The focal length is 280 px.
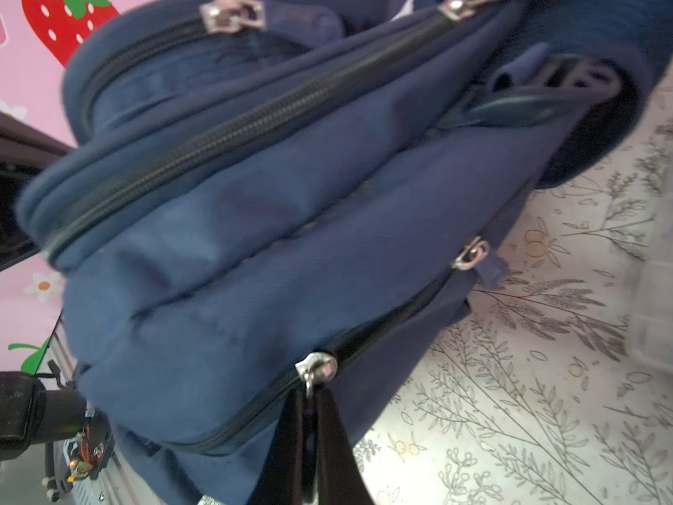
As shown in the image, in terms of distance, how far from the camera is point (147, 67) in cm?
8.3

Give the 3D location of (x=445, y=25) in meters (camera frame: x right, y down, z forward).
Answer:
(0.037, -0.073, 0.099)

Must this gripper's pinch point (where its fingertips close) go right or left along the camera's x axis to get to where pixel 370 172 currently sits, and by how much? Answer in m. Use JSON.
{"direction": "right", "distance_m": 0.021}

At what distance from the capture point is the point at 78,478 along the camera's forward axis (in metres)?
0.342

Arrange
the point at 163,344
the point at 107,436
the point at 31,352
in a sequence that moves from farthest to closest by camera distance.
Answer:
the point at 31,352, the point at 107,436, the point at 163,344

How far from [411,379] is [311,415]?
14.7 centimetres

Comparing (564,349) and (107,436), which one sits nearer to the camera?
(564,349)

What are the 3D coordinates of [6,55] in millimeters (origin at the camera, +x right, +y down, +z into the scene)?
(-606, -339, 454)

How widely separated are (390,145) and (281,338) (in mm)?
67

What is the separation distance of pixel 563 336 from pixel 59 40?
0.881 m

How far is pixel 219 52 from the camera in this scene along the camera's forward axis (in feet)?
0.283

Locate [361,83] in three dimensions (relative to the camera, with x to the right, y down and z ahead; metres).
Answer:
(0.008, -0.051, 0.090)

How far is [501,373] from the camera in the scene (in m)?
0.186

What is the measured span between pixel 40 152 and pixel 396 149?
0.490ft

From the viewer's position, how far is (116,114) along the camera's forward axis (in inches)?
3.26

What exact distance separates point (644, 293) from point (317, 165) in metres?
0.193

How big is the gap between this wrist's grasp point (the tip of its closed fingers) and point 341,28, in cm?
12.4

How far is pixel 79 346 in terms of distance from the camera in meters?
0.077

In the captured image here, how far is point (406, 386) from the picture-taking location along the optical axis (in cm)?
20.9

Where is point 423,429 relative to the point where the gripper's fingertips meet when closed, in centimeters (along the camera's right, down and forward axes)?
(6.7, 6.2, 10.3)

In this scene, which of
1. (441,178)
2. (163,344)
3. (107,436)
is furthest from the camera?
(107,436)

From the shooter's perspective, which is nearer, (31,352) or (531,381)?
(531,381)

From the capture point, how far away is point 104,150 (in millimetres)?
73

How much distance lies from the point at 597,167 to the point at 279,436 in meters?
0.234

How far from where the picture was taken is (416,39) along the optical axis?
0.095 meters

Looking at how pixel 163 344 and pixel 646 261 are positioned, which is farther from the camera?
pixel 646 261

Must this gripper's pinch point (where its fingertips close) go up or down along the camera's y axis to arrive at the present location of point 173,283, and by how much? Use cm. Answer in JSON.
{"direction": "up", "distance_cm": 4.0}
